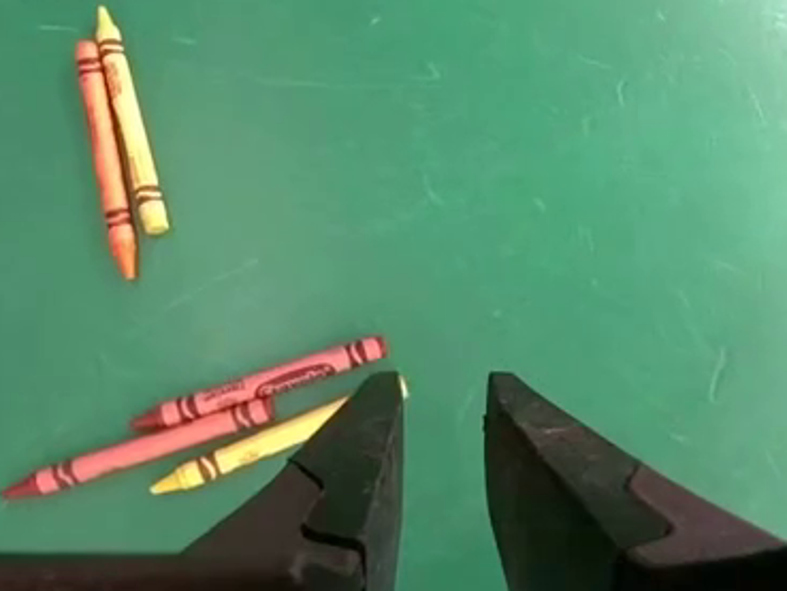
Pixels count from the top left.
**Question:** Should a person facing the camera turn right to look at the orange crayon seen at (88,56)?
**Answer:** yes

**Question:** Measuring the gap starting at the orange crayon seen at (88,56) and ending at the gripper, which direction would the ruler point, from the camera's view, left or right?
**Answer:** right

